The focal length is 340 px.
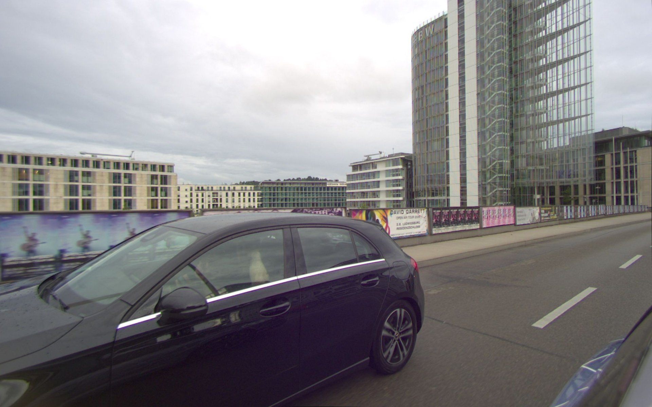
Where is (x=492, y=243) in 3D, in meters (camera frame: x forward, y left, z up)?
(11.22, -5.70, -1.39)

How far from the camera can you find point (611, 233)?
634 inches

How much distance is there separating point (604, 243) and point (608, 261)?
4.95 metres

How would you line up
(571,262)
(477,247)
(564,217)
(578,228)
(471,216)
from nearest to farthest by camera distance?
(571,262), (477,247), (471,216), (578,228), (564,217)

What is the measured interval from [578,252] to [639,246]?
3262 mm

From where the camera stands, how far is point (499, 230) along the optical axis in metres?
15.3

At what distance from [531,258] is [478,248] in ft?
4.48

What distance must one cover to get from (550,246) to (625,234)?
7760 mm

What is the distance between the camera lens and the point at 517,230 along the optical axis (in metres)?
16.0

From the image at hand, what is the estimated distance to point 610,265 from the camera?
8.05m

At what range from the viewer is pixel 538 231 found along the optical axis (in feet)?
51.1

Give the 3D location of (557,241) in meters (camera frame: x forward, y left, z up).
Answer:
(12.66, -8.85, -1.52)

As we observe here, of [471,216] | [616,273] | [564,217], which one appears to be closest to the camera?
[616,273]

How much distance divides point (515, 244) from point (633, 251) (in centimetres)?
310

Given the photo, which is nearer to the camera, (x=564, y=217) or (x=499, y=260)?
(x=499, y=260)

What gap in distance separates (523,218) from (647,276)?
35.6 ft

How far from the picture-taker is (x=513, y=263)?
822cm

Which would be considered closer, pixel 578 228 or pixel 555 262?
pixel 555 262

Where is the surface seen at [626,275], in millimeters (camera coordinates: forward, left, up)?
(6988, -6320, -1507)

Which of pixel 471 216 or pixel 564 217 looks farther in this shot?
pixel 564 217

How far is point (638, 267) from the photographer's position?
7.87 meters

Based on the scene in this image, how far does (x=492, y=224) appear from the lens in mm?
14591

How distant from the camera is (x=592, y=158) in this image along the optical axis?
262 ft
